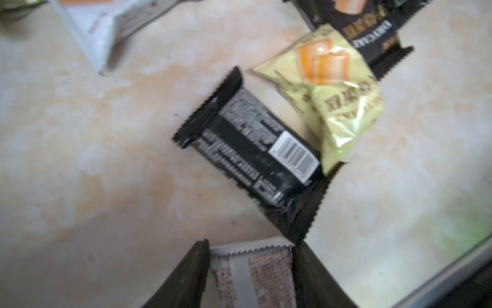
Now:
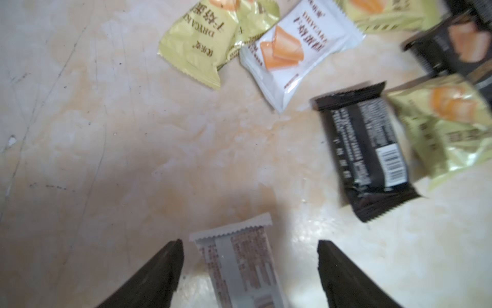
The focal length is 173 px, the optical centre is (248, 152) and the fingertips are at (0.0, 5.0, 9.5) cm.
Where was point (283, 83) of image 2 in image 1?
[86, 26]
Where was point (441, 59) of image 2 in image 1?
[318, 11]
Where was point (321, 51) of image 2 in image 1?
out of view
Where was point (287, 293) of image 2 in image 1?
out of view
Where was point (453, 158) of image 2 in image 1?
[337, 130]
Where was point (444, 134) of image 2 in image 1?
[323, 102]
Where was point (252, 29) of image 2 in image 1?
out of view
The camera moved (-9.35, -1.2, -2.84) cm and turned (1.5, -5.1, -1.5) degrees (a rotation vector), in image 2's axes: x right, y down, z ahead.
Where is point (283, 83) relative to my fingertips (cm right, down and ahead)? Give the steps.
Same point in image 1: (86, 26)
Lens distortion: small
Corrected for the turn = (86, 26) rotated by (-1.5, 5.1, 1.5) degrees = (118, 38)
Shift in x = 118 - 283 = -165 px
Pixels from centre = 118 - 248 = -130 px
Depth = (focal length · move right - pixels from centre · move ahead) / shift = (173 · (-9.35) - (-130) · (-2.84)) / (-165) = (-1617.55 - 369.2) / (-165) = -1986.75 / (-165) = 12.0 cm
Right of the camera ≈ 2.4 cm
Down from the camera ≈ -4.5 cm
Offset = (right, down, depth) - fingertips = (2.4, -4.5, 12.0) - (0.0, 5.0, 9.5) = (2.4, -9.5, 2.5) cm
Would the fingertips close on that exact spot? no
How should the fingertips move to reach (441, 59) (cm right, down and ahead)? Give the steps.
Same point in image 1: (318, 11)
Lens distortion: small
Corrected for the turn = (318, 11) rotated by (-1.5, 5.1, 1.5) degrees = (339, 15)
Shift in x = 339 - 441 = -102 px
Pixels from centre = 339 - 248 = 91 px
Depth = (focal length · move right - pixels from centre · move ahead) / shift = (173 · (-9.35) - 91 · (-2.84)) / (-102) = (-1617.55 - (-258.44)) / (-102) = -1359.11 / (-102) = 13.3 cm
Right of the camera ≈ 14.9 cm
Down from the camera ≈ -6.7 cm
Offset = (right, down, depth) - fingertips = (14.9, -6.7, 13.3) - (0.0, 5.0, 9.5) = (14.9, -11.7, 3.8) cm
Would the fingertips close on that exact spot? no
